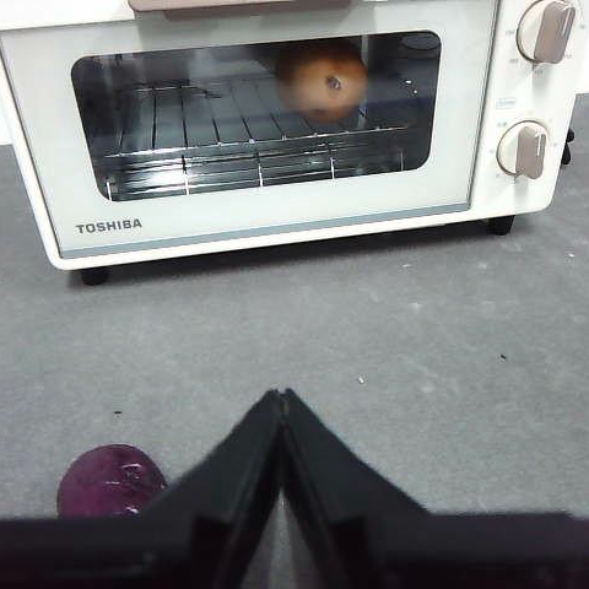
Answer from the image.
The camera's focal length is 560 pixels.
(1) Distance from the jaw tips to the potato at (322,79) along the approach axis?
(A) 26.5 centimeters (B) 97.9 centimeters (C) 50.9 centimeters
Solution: (A)
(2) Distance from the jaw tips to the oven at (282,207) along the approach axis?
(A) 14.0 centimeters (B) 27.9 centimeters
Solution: (B)
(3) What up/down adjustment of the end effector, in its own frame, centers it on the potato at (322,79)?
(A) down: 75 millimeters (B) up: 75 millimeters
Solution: (B)
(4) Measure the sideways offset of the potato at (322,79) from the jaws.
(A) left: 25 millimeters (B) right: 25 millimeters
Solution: (B)
